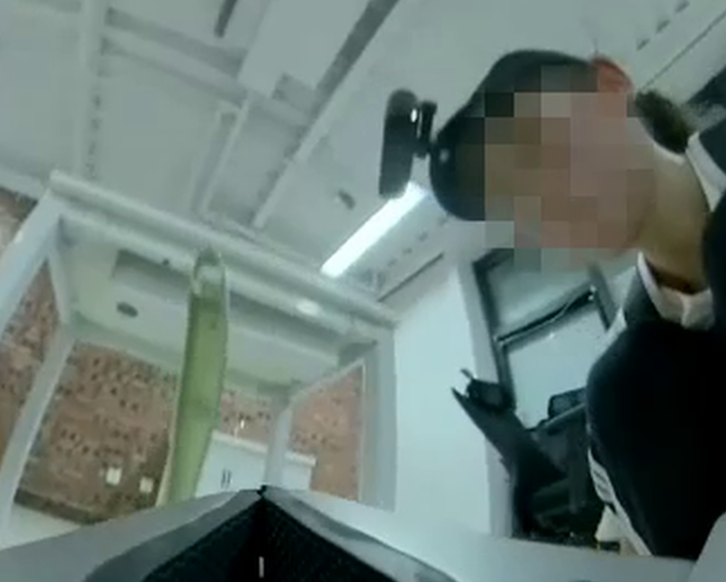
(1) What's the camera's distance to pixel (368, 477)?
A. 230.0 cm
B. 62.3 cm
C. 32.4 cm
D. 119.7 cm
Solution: B. 62.3 cm
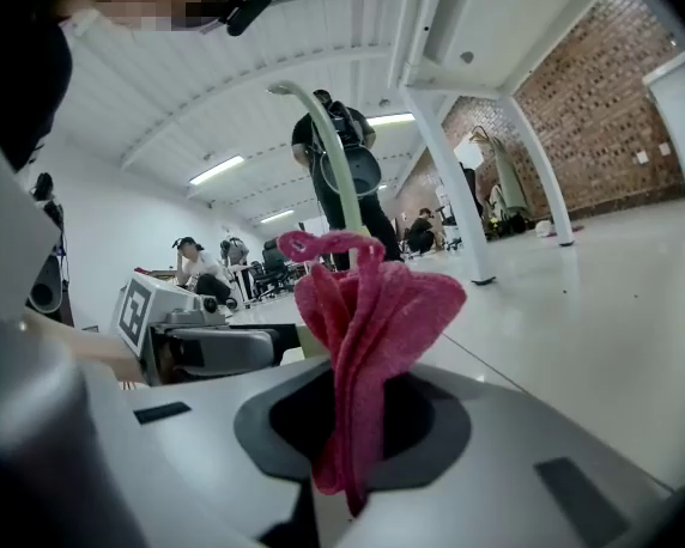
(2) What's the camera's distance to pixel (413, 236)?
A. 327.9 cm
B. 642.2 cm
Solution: A. 327.9 cm
